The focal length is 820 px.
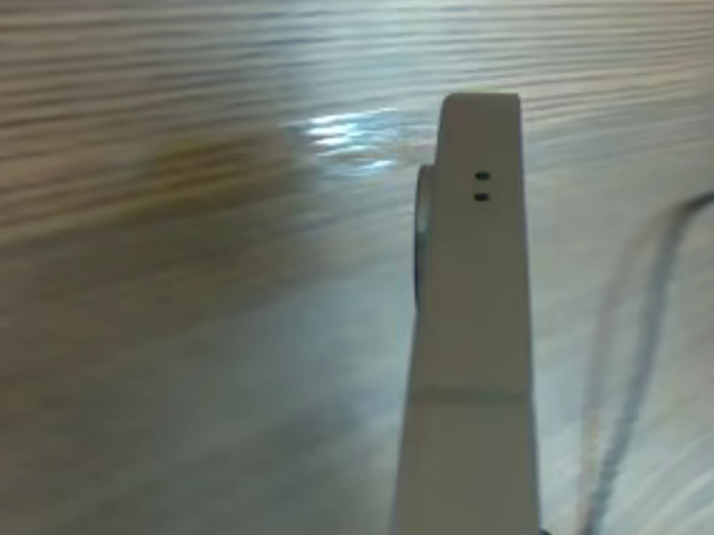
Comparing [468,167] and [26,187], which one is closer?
[468,167]

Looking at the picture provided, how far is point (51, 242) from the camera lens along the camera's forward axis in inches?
6.62

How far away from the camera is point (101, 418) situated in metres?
0.185

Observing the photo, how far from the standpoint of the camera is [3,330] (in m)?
0.167

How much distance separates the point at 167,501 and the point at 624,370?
0.209 m

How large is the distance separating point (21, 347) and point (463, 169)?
10.4 centimetres

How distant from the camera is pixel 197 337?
19.5 cm

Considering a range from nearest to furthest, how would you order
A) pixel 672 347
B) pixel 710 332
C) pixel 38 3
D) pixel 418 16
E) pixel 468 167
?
1. pixel 468 167
2. pixel 38 3
3. pixel 418 16
4. pixel 672 347
5. pixel 710 332

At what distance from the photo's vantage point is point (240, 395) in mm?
207

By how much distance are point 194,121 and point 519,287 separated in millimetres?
111

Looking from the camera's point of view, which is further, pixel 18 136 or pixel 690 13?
pixel 690 13

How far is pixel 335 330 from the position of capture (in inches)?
8.75

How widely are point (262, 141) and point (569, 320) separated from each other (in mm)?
153

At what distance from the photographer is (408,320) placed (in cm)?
24.0

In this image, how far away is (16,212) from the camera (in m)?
0.162

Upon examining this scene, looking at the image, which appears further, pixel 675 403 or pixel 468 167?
pixel 675 403

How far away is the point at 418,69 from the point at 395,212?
3.9cm

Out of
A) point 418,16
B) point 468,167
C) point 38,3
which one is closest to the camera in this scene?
point 468,167

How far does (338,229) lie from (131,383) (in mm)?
62

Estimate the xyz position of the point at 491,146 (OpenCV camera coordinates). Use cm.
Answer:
(1.9, -1.7, 11.2)

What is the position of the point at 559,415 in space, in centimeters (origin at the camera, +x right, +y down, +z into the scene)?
(8.0, 5.8, 31.2)

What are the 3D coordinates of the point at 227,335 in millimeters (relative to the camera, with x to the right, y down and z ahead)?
(-30, 16, 200)

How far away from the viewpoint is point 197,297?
7.58 inches
